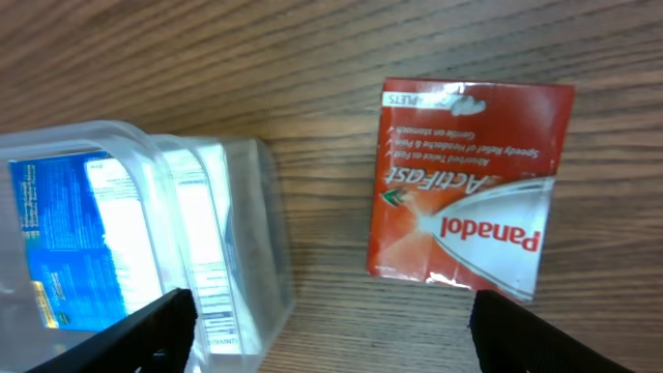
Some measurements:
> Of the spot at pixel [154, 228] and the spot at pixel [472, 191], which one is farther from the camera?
the spot at pixel [154, 228]
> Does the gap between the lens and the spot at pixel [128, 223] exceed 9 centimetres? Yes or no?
yes
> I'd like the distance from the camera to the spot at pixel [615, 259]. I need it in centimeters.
about 15.2 centimetres
